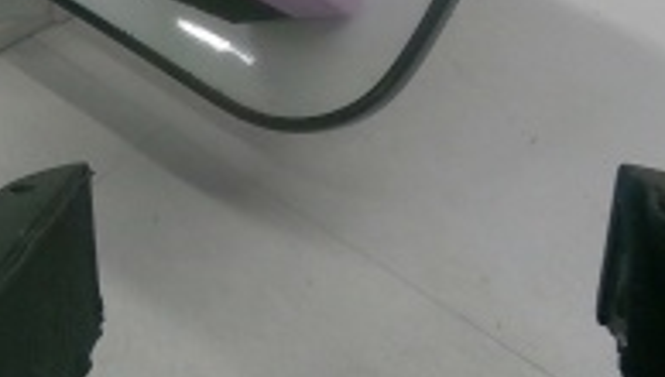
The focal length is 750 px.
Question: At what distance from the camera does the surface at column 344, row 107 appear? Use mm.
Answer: 167 millimeters.

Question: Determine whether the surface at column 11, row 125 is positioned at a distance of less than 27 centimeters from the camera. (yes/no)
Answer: yes

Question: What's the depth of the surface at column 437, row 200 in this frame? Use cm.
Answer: About 20.4 centimeters from the camera.

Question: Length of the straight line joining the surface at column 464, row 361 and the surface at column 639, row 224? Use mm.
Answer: My estimate is 88 millimeters.

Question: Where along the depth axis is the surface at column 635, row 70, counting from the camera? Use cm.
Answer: Depth: 26.0 centimeters.

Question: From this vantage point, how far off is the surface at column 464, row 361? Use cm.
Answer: It's roughly 17.4 centimeters from the lens.

